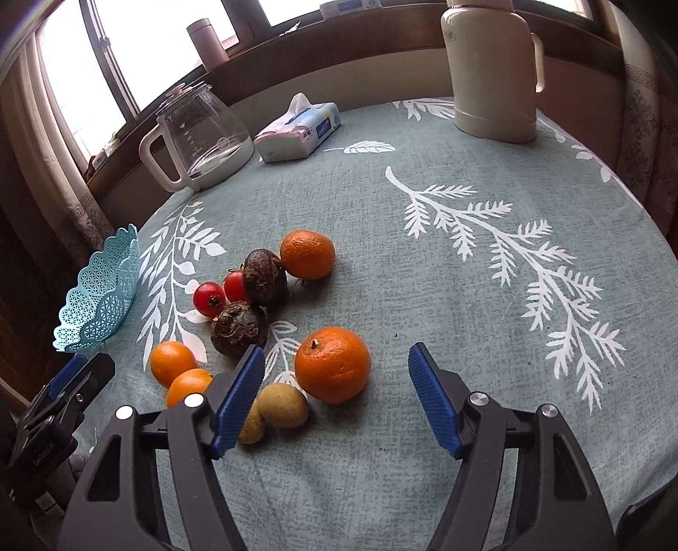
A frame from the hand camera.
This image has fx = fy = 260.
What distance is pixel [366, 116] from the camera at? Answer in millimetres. Pixel [366, 116] sits about 393 millimetres away.
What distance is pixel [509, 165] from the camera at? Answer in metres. Maybe 0.211 metres.
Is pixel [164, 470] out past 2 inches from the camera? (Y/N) Y
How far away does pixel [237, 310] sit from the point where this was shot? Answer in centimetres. The camera is 16.9 centimetres from pixel [237, 310].
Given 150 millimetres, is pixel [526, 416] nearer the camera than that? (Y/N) Y
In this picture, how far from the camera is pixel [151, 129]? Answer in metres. Maybe 0.527 metres.
